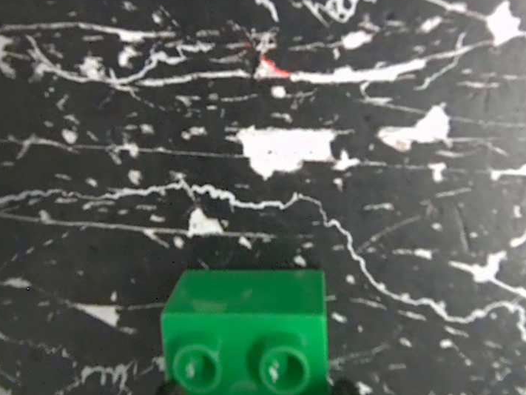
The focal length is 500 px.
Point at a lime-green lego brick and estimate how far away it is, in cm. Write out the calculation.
Pixel: (243, 324)
Edge pixels: (184, 387), (328, 385)
Apparent span = √((328 - 184)² + (387 - 385)²) = 144 px
Physical span ≈ 2.6 cm
Depth = focal length × physical span / apparent span = 500 × 2.6 / 144 = 9.0 cm
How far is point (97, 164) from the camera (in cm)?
11.1
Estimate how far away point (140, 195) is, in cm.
11.1
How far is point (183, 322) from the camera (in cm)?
9.3
